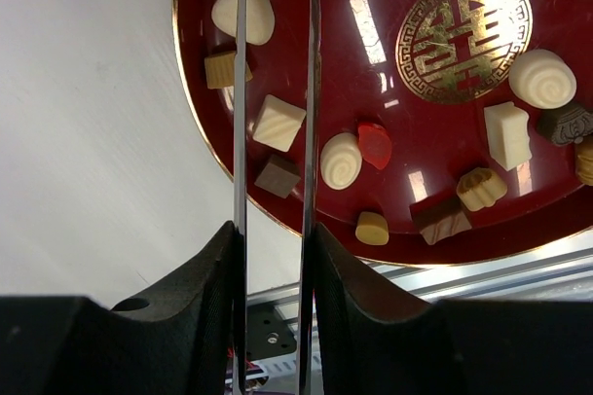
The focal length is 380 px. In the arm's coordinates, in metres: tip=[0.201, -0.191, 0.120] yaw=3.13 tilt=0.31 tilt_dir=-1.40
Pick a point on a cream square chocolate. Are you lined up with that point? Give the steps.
Cream square chocolate: pixel (278, 122)
Where the gripper would land: (283, 131)
Gap right in the image ~ -0.003 m
Gap up in the image ~ 0.006 m
Image right, in the arm's axes = (cos(yaw), sin(yaw)) = (cos(3.13), sin(3.13)) = (-1.000, 0.012)
Image up, in the arm's axes = (-sin(yaw), cos(yaw)) = (-0.012, -1.000)
Move = gap right * image right + gap up * image up = -0.003 * (-1.000, 0.012) + 0.006 * (-0.012, -1.000) = (0.003, -0.006) m
Goal = tip + move = (0.201, -0.191) + (0.003, -0.006) = (0.204, -0.197) m
Distance to move = sqrt(0.003**2 + (-0.006)**2) = 0.007 m
Lined up (within 0.02 m)? 0.007 < 0.02, so yes
